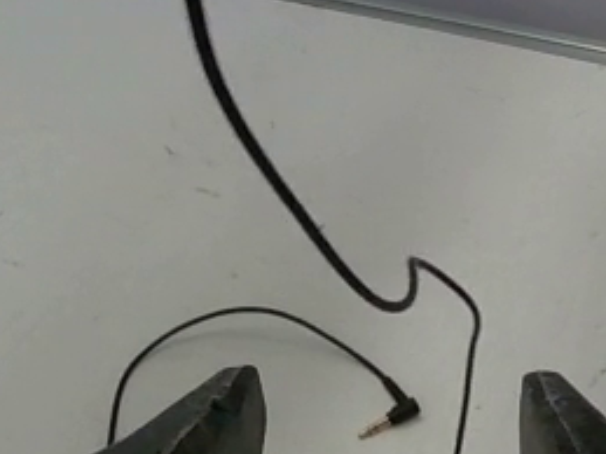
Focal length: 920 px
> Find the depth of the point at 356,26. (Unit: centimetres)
61.2 centimetres
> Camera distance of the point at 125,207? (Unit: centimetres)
50.6 centimetres
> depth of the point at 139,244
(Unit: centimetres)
48.5 centimetres
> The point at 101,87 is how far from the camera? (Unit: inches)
23.2 inches
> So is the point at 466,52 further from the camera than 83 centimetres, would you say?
no
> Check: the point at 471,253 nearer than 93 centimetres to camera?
yes
